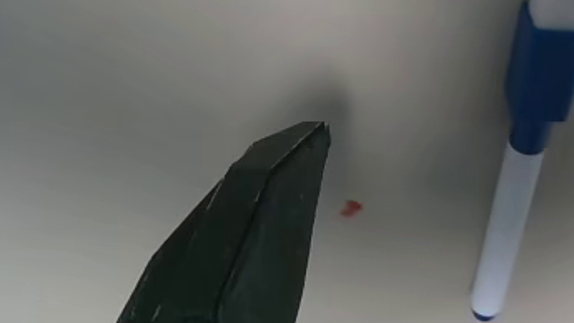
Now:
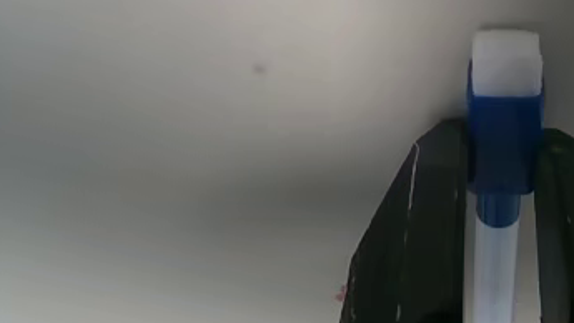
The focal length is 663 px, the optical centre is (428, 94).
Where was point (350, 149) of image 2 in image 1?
[385, 58]
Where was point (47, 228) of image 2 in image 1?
[89, 121]
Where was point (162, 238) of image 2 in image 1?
[197, 138]
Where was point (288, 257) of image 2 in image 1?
hidden
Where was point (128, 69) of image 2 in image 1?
out of view
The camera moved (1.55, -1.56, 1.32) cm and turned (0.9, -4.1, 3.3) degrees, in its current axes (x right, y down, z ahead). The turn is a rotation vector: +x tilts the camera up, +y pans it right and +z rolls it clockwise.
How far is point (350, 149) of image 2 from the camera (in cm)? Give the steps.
In image 1: (385, 58)
Lens distortion: small
Corrected for the turn = (385, 58) rotated by (-0.9, 4.1, -3.3) degrees = (431, 70)
Disparity in x = 431 − 350 = 81 px
Pixels from centre = 431 − 428 = 3 px
Depth = (focal length × move right − pixels from centre × move ahead) / disparity = (663 × 1.55 − 3 × 1.32) / 81 = (1027.65 − 3.96) / 81 = 1023.69 / 81 = 12.6 cm
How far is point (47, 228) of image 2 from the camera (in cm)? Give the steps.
In image 1: (89, 121)
Lens distortion: small
Corrected for the turn = (89, 121) rotated by (-0.9, 4.1, -3.3) degrees = (149, 148)
Disparity in x = 149 − 47 = 102 px
Pixels from centre = 149 − 428 = -279 px
Depth = (focal length × move right − pixels from centre × move ahead) / disparity = (663 × 1.55 − (-279) × 1.32) / 102 = (1027.65 − (-368.28)) / 102 = 1395.93 / 102 = 13.7 cm
